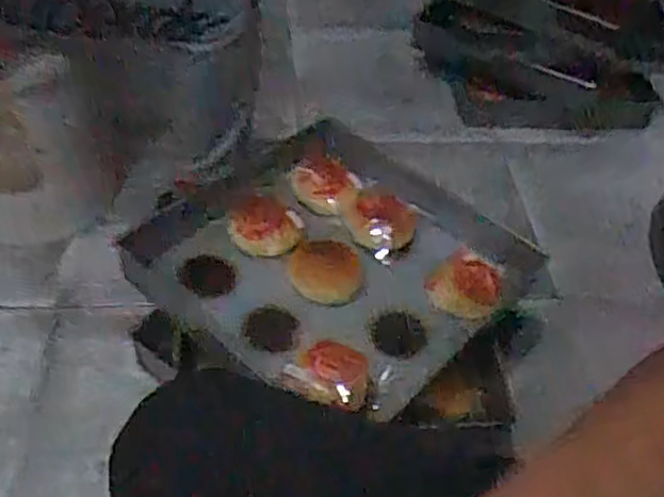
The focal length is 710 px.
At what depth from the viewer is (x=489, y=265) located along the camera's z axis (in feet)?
3.295

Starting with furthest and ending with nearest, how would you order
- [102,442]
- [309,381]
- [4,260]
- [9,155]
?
1. [4,260]
2. [9,155]
3. [102,442]
4. [309,381]

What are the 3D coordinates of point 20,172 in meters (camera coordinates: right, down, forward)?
(-0.479, -0.116, 1.097)

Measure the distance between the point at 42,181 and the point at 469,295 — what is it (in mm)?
676

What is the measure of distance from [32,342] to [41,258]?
21.4 cm

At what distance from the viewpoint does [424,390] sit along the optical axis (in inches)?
35.43

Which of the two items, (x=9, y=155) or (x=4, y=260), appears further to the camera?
(x=4, y=260)

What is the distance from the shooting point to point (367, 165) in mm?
1110

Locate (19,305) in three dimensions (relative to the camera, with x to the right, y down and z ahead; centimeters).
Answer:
(-48.8, 9.0, 110.8)

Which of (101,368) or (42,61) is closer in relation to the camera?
(42,61)

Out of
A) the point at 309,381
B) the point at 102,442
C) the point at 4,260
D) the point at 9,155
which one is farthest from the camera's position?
the point at 4,260

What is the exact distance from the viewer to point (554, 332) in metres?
1.027

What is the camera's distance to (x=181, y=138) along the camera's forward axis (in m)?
1.078

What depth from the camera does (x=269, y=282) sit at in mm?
1011

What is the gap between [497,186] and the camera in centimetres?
128.8

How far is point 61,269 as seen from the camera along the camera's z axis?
3.873 ft

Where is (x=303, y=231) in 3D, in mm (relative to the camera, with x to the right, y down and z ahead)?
(-41, -24, 1022)

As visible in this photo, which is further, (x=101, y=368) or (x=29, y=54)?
(x=101, y=368)

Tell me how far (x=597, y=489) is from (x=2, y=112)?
0.932m

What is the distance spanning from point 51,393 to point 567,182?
2.780ft

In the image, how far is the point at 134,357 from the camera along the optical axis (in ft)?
3.374

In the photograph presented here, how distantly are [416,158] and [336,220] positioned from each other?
0.273 metres

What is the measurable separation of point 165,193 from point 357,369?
47.9 centimetres
